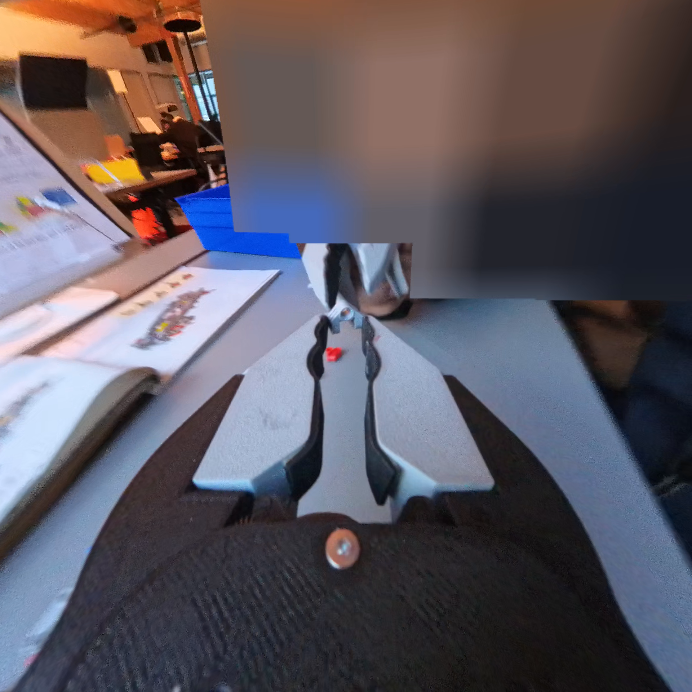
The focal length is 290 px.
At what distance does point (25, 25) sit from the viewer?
4410 millimetres

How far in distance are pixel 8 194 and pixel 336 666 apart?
560mm

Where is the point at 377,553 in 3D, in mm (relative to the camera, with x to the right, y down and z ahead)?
(5, 35, 49)

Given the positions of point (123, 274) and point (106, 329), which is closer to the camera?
point (106, 329)

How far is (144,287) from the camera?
0.495 metres

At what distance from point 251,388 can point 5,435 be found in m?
0.280

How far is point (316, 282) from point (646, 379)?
10.17 inches

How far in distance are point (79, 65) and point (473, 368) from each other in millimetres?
2135

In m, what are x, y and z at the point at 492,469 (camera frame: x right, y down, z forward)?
(0.034, 0.028, 0.067)

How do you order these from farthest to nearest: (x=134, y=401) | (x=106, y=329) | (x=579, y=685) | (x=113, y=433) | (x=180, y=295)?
(x=180, y=295) > (x=106, y=329) > (x=134, y=401) > (x=113, y=433) > (x=579, y=685)

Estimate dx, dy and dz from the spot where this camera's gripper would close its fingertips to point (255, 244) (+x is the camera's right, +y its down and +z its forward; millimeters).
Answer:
(-167, -173, 384)

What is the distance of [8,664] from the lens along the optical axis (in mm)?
137

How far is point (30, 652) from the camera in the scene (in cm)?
13.8

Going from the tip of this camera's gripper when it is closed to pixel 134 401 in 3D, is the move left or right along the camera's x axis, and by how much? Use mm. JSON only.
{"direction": "left", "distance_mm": 194}

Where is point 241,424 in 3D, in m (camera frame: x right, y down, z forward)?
(-0.028, 0.021, 0.077)

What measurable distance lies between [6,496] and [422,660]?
0.877 ft

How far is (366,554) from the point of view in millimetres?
49

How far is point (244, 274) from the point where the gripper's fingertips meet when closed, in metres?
0.375

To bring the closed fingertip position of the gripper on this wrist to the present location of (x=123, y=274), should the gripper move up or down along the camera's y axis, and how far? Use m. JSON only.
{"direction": "up", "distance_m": 0.123}

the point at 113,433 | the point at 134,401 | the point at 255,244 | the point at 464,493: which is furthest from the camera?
the point at 255,244

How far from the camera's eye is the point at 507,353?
264 millimetres

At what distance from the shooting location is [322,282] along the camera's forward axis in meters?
0.166

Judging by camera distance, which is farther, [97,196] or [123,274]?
[123,274]

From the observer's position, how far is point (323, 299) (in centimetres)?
16.1

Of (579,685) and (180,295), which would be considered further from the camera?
(180,295)

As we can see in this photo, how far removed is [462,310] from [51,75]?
6.637 ft

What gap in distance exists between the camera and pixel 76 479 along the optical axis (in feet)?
0.692
